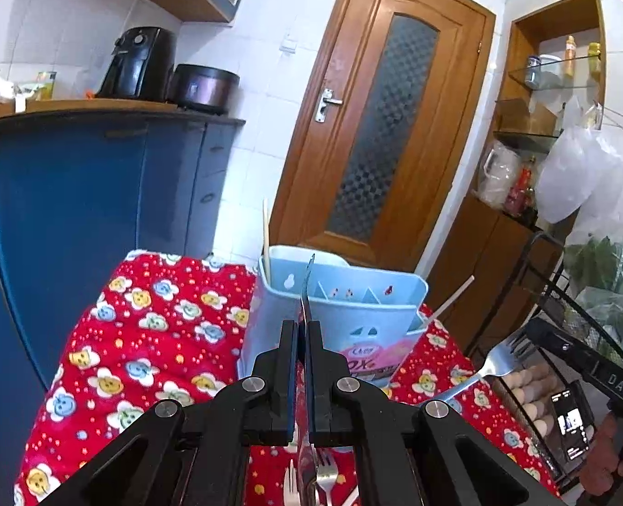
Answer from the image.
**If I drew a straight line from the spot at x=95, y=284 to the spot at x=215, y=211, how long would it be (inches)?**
36.8

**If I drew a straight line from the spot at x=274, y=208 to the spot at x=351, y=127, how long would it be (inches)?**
23.0

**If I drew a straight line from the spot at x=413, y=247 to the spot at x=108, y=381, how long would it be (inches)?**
60.5

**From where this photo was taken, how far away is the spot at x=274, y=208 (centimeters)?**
147.8

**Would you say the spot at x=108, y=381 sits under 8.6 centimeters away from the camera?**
no

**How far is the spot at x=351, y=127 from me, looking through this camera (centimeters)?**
130.1

